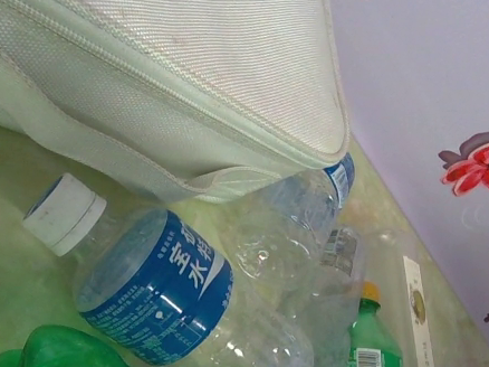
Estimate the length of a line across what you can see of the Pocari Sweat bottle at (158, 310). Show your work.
Real span ≈ 5.8 cm
Opposite edges: (127, 348), (211, 247)
Span in the image = √((211 - 127)² + (348 - 247)²) = 131 px
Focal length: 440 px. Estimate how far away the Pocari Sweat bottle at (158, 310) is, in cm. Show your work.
Distance = focal length × real span / span in the image = 440 × 5.8 / 131 = 19.5 cm
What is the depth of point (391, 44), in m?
0.464
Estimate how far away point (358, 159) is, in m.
0.506
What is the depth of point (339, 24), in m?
0.466
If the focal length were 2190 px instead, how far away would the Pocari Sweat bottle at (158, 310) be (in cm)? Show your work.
Distance = focal length × real span / span in the image = 2190 × 5.8 / 131 = 97.0 cm
